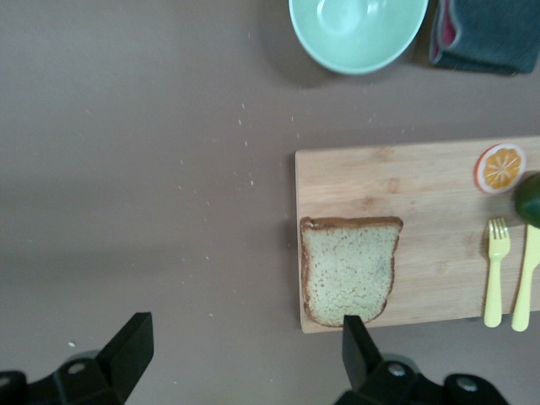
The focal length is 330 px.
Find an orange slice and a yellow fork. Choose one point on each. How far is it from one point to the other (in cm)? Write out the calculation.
Orange slice: at (499, 169), depth ≈ 36.5 cm
Yellow fork: at (499, 236), depth ≈ 38.8 cm
Difference across the image ≈ 8.0 cm
Depth difference = 38.8 - 36.5 = 2.3 cm
Total distance = √(difference across the image² + depth difference²) = √(8.0² + 2.3²) = 8.3 cm
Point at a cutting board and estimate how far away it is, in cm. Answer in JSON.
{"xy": [420, 183], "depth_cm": 36.9}
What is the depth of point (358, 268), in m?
0.391
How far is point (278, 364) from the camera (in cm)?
45.4
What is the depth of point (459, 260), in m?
0.404
